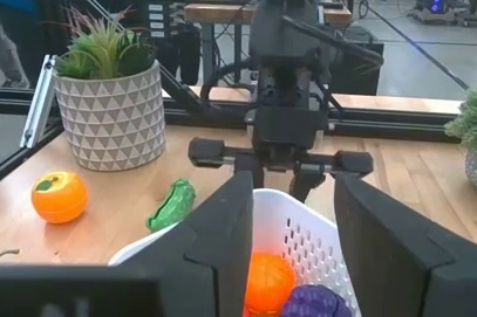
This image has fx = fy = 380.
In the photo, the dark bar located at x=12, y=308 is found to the left of the gripper.
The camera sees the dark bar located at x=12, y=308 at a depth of 33 millimeters.
